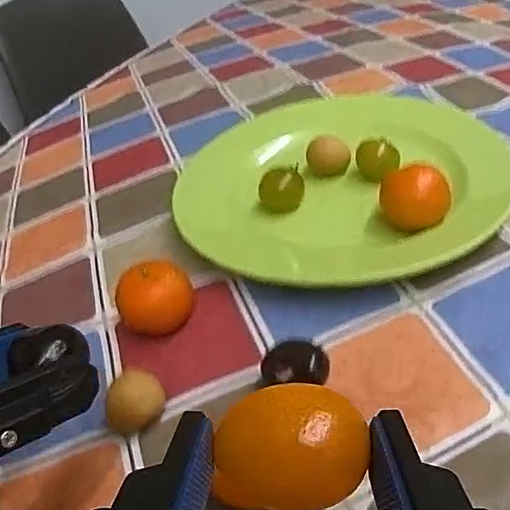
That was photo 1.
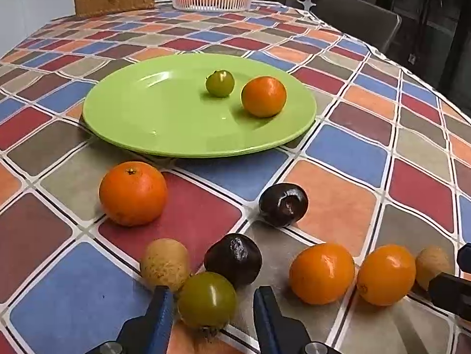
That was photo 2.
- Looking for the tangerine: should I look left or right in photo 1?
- Right
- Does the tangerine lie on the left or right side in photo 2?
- Left
